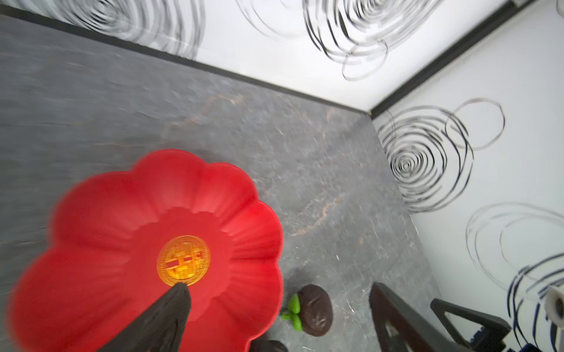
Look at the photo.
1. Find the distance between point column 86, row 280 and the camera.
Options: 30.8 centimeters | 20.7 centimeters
20.7 centimeters
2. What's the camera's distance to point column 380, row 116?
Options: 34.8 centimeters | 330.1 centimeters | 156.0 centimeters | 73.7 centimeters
73.7 centimeters
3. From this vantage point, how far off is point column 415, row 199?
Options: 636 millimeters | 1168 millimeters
636 millimeters
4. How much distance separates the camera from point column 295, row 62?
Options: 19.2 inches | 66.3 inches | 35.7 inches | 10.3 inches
19.2 inches
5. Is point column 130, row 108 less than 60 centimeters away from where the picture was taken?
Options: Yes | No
Yes
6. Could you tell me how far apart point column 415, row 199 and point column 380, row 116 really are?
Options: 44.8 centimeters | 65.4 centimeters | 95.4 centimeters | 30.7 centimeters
30.7 centimeters
